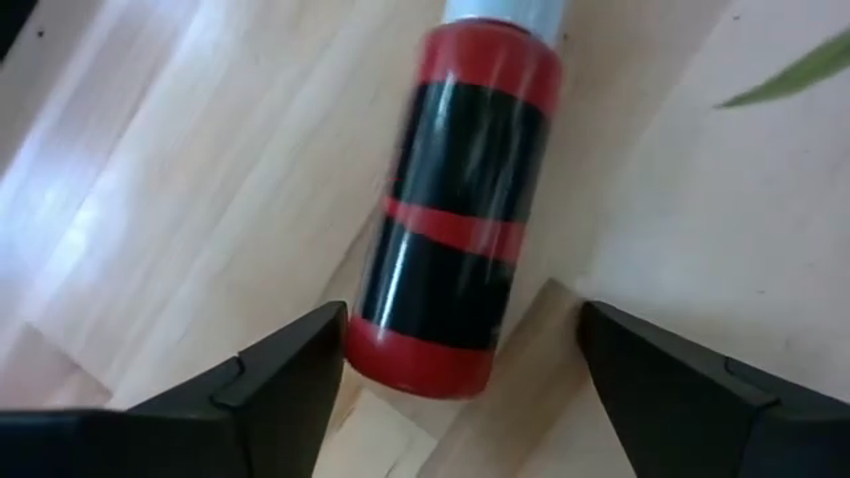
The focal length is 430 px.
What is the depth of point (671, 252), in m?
0.107
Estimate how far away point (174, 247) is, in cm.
12.7
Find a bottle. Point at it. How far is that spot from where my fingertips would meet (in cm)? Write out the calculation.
Where the fingertips would meet: at (468, 318), depth ≈ 11.0 cm
Bottle: at (429, 311), depth ≈ 8.4 cm
Forward = object depth - fingertip depth = 8.4 - 11.0 = -2.6 cm
Right of the fingertips ≈ -1.0 cm
Down from the fingertips ≈ -0.6 cm
Total distance = √(forward² + right² + down²) = √((-2.6)² + (-1.0)² + (-0.6)²) = 2.8 cm
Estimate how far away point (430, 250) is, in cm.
8.4
